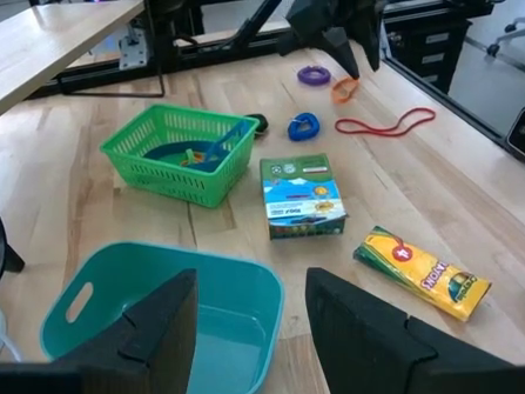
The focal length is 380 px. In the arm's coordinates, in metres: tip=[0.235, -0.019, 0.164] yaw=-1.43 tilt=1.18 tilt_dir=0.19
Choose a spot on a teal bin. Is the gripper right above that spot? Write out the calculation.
Teal bin: at (223, 329)
Spot straight below the gripper: below the image
Gap right in the image ≈ -0.030 m
Gap up in the image ≈ 0.092 m
Image right, in the arm's axes = (cos(yaw), sin(yaw)) = (cos(-1.43), sin(-1.43)) = (0.140, -0.990)
Image up, in the arm's axes = (-sin(yaw), cos(yaw)) = (0.990, 0.140)
Move = gap right · image right + gap up · image up = -0.030 · (0.140, -0.990) + 0.092 · (0.990, 0.140) = (0.087, 0.043) m
Goal = tip + move = (0.235, -0.019) + (0.087, 0.043) = (0.322, 0.024) m
Length of the move = √(0.087² + 0.043²) = 0.097 m
Lined up (within 0.02 m)? 0.097 ≥ 0.02, so no
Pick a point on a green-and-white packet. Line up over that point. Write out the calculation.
Green-and-white packet: at (301, 199)
Spot straight below the gripper: below the image
Gap right in the image ≈ 0.048 m
Gap up in the image ≈ 0.210 m
Image right, in the arm's axes = (cos(yaw), sin(yaw)) = (cos(-1.43), sin(-1.43)) = (0.140, -0.990)
Image up, in the arm's axes = (-sin(yaw), cos(yaw)) = (0.990, 0.140)
Move = gap right · image right + gap up · image up = 0.048 · (0.140, -0.990) + 0.210 · (0.990, 0.140) = (0.215, -0.018) m
Goal = tip + move = (0.235, -0.019) + (0.215, -0.018) = (0.450, -0.037) m
Length of the move = √(0.215² + (-0.018)²) = 0.216 m
Lined up already (within 0.02 m)? 0.216 ≥ 0.02, so no
